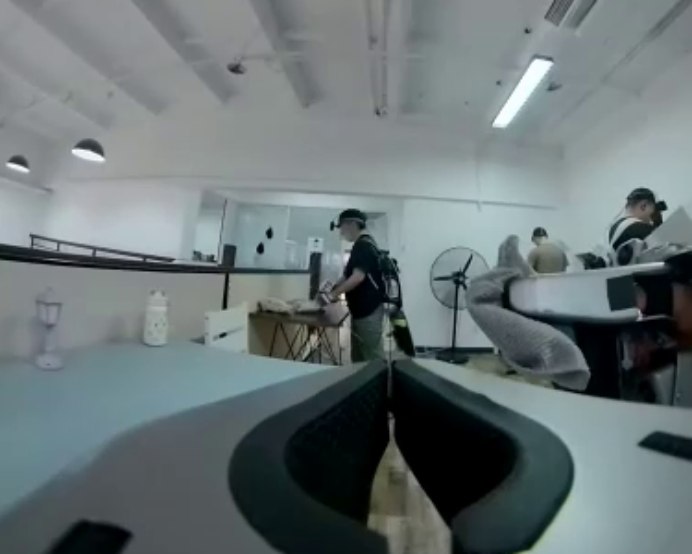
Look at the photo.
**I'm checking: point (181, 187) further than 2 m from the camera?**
Yes

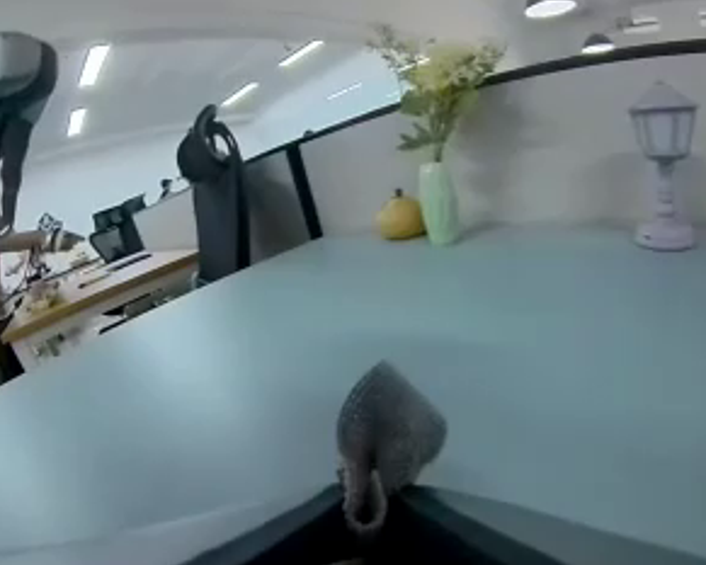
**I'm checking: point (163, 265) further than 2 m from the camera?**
No

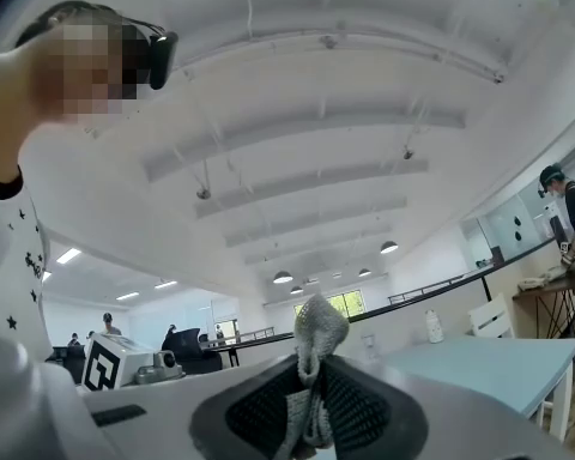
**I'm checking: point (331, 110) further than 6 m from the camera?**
No

